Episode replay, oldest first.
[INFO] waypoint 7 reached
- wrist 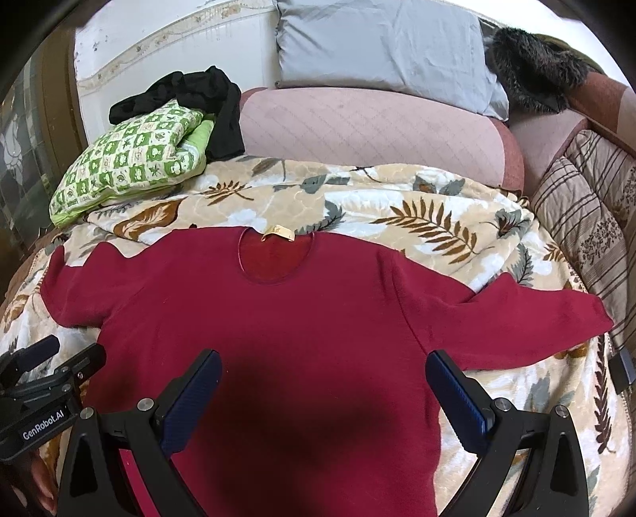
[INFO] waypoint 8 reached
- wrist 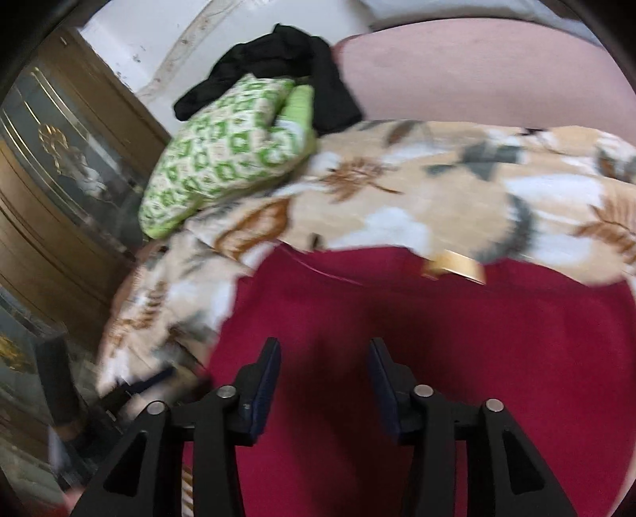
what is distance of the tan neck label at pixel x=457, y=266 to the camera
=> 16.7cm.
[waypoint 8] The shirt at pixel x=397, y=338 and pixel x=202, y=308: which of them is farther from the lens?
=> Pixel x=202, y=308.
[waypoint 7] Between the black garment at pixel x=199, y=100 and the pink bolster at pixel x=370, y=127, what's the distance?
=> 42.1cm.
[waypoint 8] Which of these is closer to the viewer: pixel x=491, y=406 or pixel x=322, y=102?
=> Pixel x=491, y=406.
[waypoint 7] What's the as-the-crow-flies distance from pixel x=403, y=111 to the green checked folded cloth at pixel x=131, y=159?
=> 58.7cm.
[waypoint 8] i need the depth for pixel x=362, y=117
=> 31.8cm.
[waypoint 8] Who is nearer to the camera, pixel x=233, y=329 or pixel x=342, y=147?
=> Pixel x=233, y=329.
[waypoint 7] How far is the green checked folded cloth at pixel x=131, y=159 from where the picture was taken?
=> 34.7cm.
